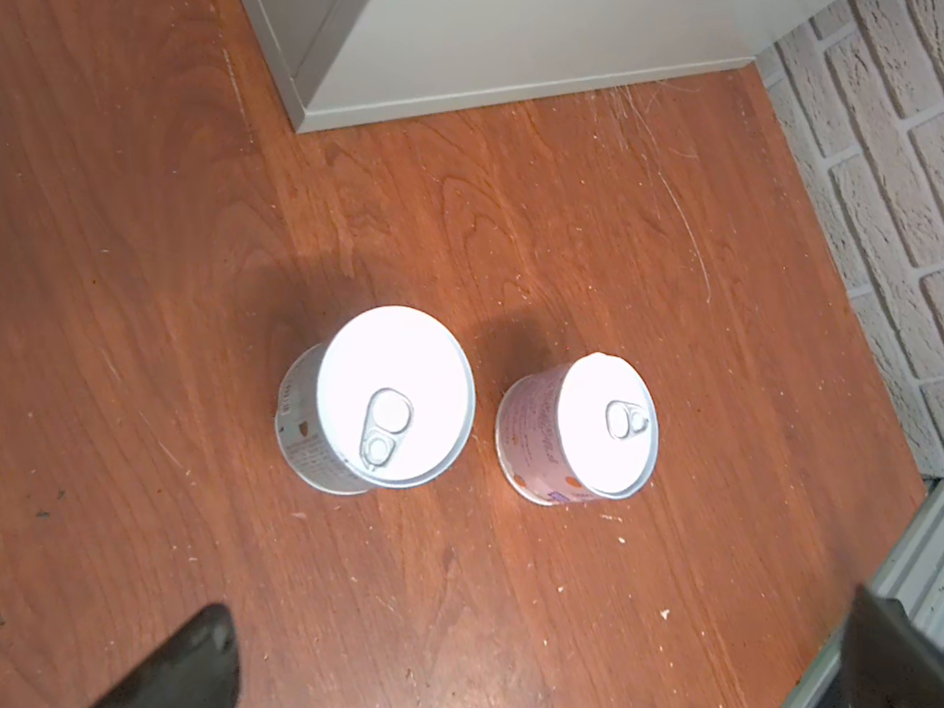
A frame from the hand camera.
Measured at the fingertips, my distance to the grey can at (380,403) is 18.9 centimeters.
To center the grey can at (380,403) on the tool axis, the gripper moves 6.9 centimeters left and 7.9 centimeters down.
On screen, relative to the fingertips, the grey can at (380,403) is higher.
